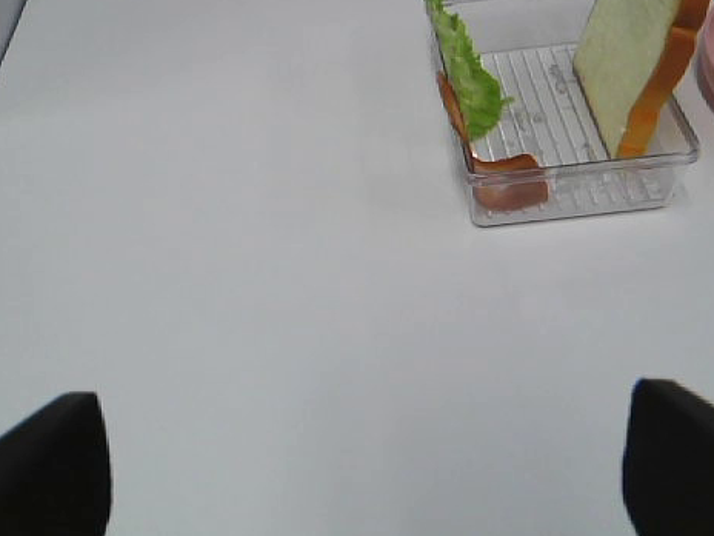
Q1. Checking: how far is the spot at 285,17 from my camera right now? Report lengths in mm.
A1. It's roughly 627 millimeters from the lens.

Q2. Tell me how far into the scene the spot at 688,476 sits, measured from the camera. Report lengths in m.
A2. Its depth is about 0.102 meters.

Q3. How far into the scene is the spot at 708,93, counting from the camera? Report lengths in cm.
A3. Somewhere near 52.9 centimeters.

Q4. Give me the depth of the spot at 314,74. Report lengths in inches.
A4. 22.7 inches, roughly.

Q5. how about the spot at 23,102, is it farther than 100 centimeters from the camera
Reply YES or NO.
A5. NO

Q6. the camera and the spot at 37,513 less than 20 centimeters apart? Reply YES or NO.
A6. YES

